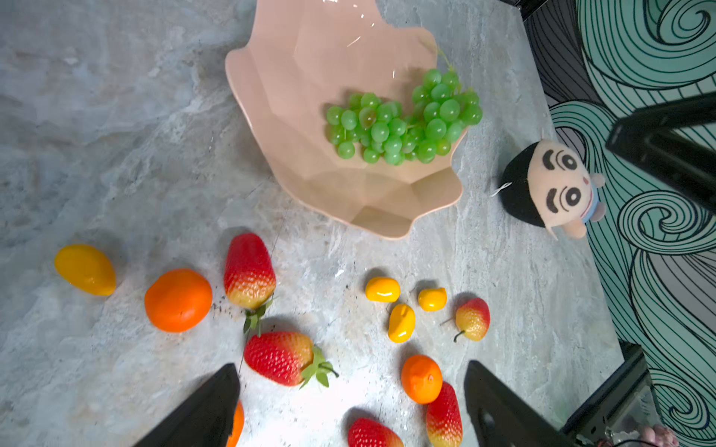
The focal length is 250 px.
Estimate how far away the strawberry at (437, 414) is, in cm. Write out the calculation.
Physical size ≈ 3.4 cm
Opposite edges: (426, 414), (459, 414)
Apparent size = 459 - 426 = 33 px
Distance = focal length × physical size / apparent size = 250 × 3.4 / 33 = 25.8 cm
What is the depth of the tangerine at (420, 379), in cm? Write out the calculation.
Physical size ≈ 4.2 cm
Opposite edges: (401, 379), (442, 379)
Apparent size = 442 - 401 = 41 px
Distance = focal length × physical size / apparent size = 250 × 4.2 / 41 = 25.6 cm
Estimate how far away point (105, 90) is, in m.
0.207
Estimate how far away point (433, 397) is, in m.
0.255
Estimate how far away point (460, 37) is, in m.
0.427
